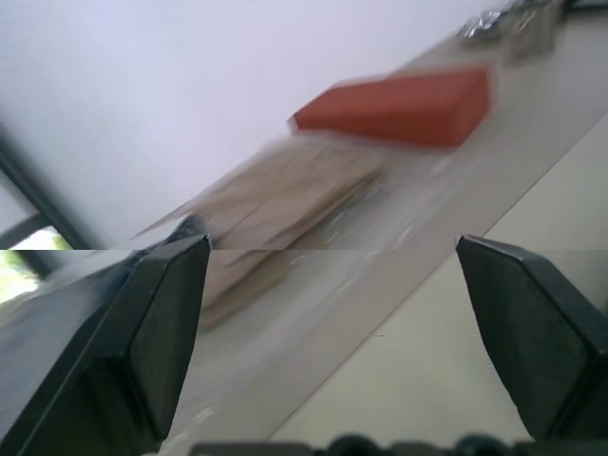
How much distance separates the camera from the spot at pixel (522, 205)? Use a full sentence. From the viewpoint of this photo, the spot at pixel (522, 205) is 0.256 m away.
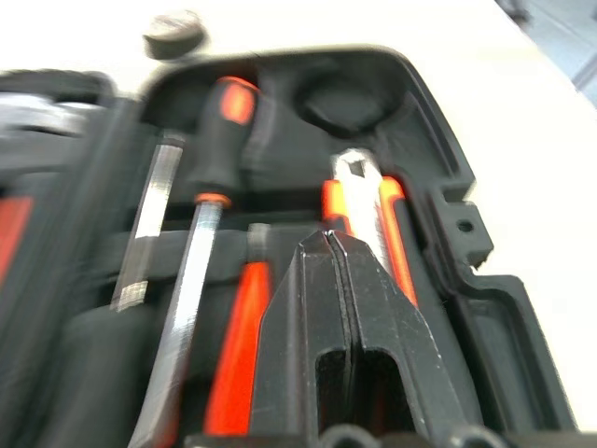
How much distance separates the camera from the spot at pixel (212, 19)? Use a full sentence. From the viewpoint of this photo, the spot at pixel (212, 19) is 0.304 m away.
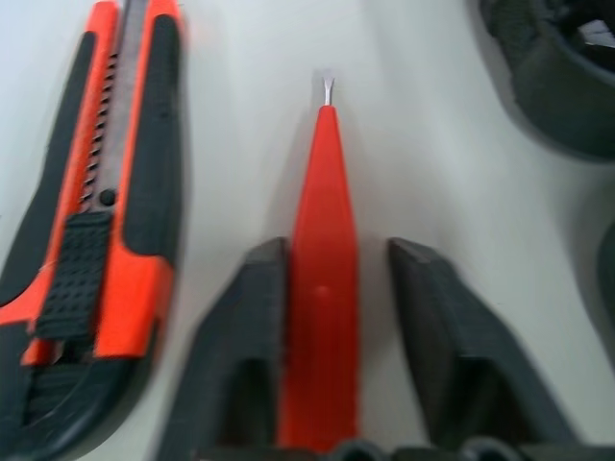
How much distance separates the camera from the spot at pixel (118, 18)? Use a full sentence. From the viewpoint of this photo, the spot at pixel (118, 18) is 0.128 m away.
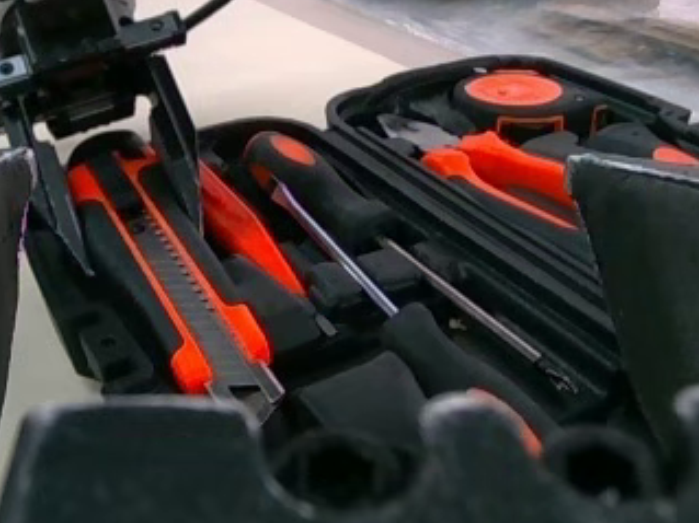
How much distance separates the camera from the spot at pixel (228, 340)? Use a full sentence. From the viewpoint of this photo, the spot at pixel (228, 340) is 0.261 m away.
